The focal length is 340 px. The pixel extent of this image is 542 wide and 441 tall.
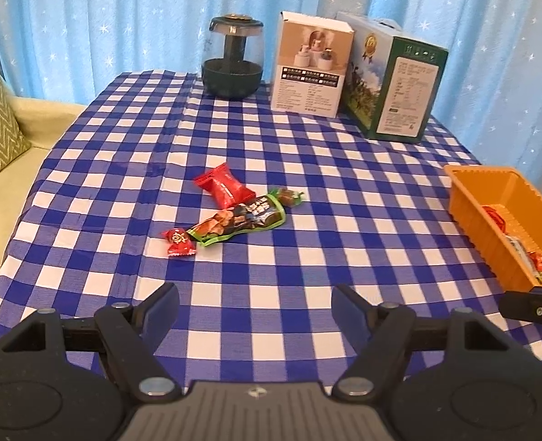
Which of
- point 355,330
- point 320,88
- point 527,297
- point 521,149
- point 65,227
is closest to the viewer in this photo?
point 355,330

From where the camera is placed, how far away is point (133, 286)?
30.6cm

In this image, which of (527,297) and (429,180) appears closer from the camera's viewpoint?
(527,297)

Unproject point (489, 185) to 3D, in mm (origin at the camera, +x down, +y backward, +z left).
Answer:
(-55, -491, -375)

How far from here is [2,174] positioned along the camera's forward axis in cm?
86.0

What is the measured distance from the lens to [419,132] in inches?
24.00

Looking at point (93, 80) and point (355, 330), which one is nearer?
point (355, 330)

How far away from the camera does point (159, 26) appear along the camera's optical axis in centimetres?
84.6

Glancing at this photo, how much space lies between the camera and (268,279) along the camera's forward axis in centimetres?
34.5

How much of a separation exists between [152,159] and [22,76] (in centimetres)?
108.1

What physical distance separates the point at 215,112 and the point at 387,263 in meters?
0.407

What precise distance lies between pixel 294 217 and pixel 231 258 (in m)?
0.105

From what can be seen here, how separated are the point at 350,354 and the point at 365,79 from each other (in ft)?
1.632

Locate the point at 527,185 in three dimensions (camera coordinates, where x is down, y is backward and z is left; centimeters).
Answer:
(-5.5, -47.4, -45.5)

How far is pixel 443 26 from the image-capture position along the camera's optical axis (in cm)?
69.1

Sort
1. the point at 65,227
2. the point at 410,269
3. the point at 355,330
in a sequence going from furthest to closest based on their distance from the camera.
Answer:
the point at 410,269, the point at 65,227, the point at 355,330

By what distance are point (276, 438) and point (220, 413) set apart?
1.2cm

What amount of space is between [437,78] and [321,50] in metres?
0.223

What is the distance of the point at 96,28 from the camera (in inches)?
33.09

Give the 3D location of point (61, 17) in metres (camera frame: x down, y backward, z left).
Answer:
(-0.690, -0.841, 0.713)

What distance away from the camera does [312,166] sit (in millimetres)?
502

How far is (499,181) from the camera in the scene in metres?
0.494

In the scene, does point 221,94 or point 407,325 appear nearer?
point 407,325
